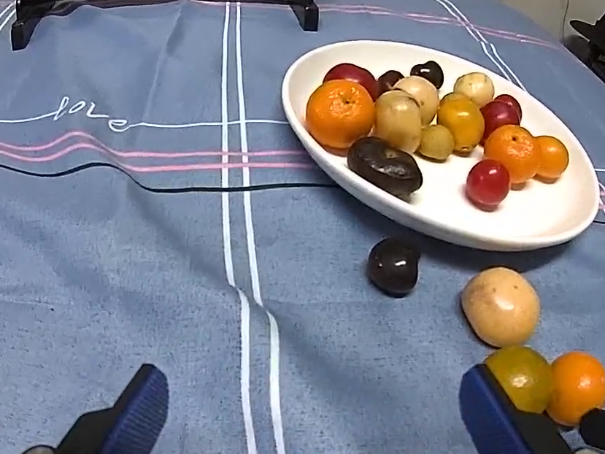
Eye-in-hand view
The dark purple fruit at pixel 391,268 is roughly 2.8 centimeters across.
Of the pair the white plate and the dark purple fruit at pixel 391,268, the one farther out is the white plate.
